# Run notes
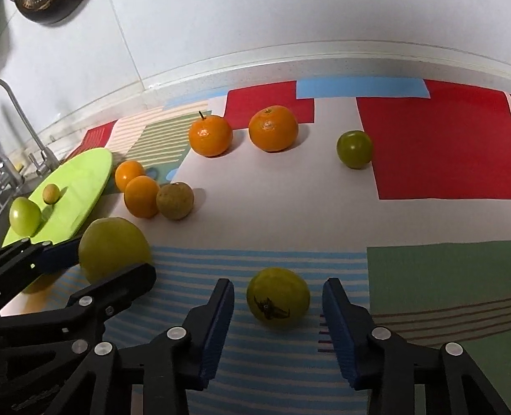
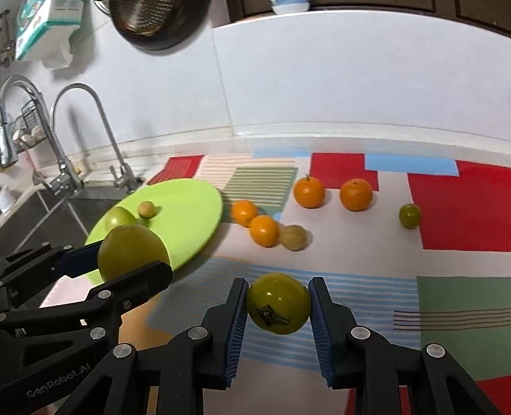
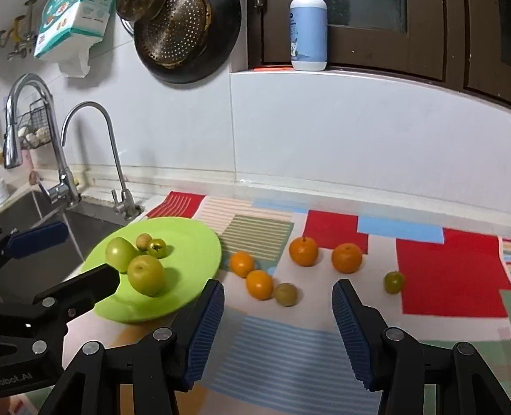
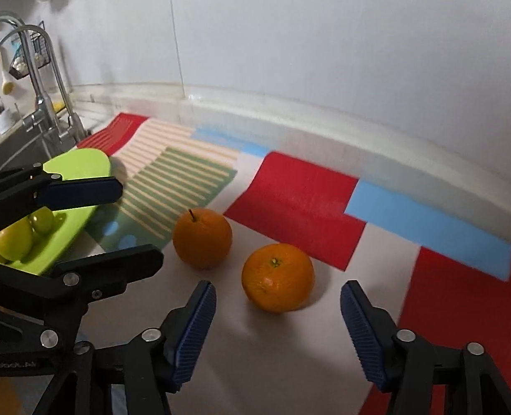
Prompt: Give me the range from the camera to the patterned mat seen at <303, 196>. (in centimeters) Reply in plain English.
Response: Approximately 20.5 centimetres.

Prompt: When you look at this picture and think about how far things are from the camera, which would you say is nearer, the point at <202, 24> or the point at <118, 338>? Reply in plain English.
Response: That's the point at <118, 338>.

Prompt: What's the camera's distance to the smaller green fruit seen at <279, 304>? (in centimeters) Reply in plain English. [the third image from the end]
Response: Looks like 10.0 centimetres.

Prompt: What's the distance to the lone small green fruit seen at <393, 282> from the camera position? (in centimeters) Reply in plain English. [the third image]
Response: Depth: 27.3 centimetres.

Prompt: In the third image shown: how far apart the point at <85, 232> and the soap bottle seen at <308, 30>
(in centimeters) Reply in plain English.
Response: roughly 58.5 centimetres

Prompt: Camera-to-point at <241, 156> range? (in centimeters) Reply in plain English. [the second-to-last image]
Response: 46.7 centimetres.

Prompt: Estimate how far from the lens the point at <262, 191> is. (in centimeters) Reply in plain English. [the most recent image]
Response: Estimated at 21.7 centimetres.

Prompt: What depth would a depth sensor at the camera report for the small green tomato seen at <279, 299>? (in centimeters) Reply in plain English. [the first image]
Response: It's 10.4 centimetres away.

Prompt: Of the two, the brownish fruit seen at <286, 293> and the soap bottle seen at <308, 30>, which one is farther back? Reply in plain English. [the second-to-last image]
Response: The soap bottle lies farther out.

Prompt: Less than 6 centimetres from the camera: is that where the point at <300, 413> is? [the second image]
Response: no

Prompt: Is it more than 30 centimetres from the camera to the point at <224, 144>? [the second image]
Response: yes

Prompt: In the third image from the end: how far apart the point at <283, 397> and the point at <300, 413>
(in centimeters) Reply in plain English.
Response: Roughly 1.9 centimetres in a straight line.

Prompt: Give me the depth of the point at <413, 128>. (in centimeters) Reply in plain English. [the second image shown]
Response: Its depth is about 34.2 centimetres.

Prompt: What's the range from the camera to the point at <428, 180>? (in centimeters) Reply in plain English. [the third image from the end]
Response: It's 31.4 centimetres away.

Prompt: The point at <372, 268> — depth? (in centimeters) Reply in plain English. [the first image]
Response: Its depth is about 12.6 centimetres.

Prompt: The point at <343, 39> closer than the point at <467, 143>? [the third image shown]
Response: no

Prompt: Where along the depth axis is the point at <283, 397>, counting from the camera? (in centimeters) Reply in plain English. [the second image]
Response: Roughly 15.1 centimetres from the viewpoint.

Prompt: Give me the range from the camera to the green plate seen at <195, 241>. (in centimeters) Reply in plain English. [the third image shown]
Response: Looks like 38.1 centimetres.

